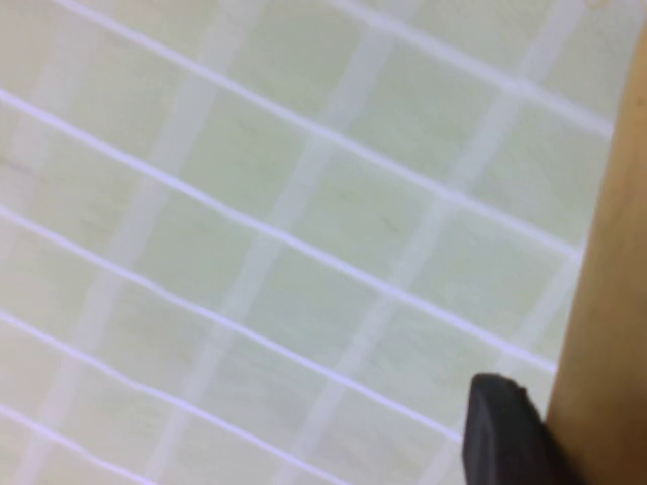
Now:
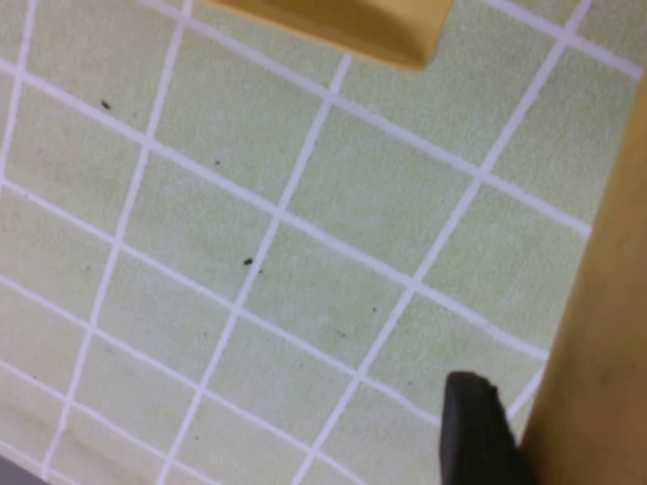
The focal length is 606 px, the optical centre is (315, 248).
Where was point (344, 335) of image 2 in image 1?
[97, 227]
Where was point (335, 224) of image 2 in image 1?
[79, 117]
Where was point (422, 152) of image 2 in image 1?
[143, 45]
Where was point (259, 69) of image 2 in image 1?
out of view
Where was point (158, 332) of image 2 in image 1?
out of view
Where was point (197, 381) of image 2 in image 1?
out of view
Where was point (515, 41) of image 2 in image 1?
out of view
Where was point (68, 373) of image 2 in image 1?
out of view
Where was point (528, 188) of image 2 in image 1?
[229, 73]
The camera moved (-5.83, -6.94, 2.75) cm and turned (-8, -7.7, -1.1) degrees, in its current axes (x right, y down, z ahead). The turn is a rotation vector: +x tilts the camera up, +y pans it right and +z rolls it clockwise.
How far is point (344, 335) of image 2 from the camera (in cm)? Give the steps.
Same point in image 1: (97, 227)
Lens distortion: small
Corrected for the turn = (97, 227) rotated by (8, 7.7, 1.1) degrees = (184, 140)
Parallax in y = 140 - 335 = -195 px
Pixels from centre = 140 - 248 = -108 px
Depth = (focal length * move down - pixels from centre * move ahead) / parallax = (606 * (-6.94) - (-108) * 2.75) / (-195) = (-4205.64 - (-297)) / (-195) = -3908.64 / (-195) = 20.0 cm
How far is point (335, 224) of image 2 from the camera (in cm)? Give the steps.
Same point in image 1: (79, 117)
Lens distortion: small
Corrected for the turn = (79, 117) rotated by (8, 7.7, 1.1) degrees = (165, 29)
Parallax in y = 29 - 224 = -195 px
Pixels from centre = 29 - 248 = -219 px
Depth = (focal length * move down - pixels from centre * move ahead) / parallax = (606 * (-6.94) - (-219) * 2.75) / (-195) = (-4205.64 - (-602.25)) / (-195) = -3603.39 / (-195) = 18.5 cm
